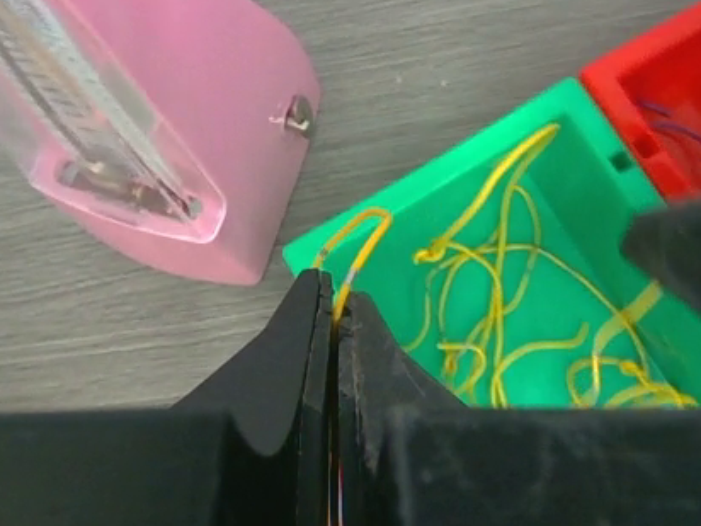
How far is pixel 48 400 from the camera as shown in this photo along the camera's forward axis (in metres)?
0.331

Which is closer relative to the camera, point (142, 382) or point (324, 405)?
point (324, 405)

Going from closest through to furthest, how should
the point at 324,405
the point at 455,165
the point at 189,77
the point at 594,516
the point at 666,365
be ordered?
the point at 594,516, the point at 324,405, the point at 189,77, the point at 455,165, the point at 666,365

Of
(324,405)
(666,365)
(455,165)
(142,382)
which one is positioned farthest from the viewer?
(142,382)

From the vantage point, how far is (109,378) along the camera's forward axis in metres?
0.330

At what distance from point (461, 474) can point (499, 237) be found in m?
0.294

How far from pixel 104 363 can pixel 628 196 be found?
0.230m

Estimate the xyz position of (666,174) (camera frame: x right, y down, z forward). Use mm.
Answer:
(106, -30, 245)

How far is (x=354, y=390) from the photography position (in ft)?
0.296

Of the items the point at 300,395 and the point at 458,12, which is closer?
the point at 300,395

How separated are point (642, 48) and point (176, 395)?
235 millimetres

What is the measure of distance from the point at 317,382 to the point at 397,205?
16.2 cm

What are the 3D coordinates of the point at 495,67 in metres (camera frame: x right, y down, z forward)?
(0.068, -0.091, 0.336)

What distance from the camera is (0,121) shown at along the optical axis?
0.229 m

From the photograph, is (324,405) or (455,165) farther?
(455,165)

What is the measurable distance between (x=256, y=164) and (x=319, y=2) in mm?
111

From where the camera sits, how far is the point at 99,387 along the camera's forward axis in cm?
33.0

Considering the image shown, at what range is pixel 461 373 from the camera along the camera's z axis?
0.314 metres

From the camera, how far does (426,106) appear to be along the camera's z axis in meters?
0.336

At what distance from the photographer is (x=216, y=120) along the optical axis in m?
0.242

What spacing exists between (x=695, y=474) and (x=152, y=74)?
190mm

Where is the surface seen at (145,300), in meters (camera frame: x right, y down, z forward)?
(-0.092, 0.017, 0.334)

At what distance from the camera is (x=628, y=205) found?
24.9 centimetres
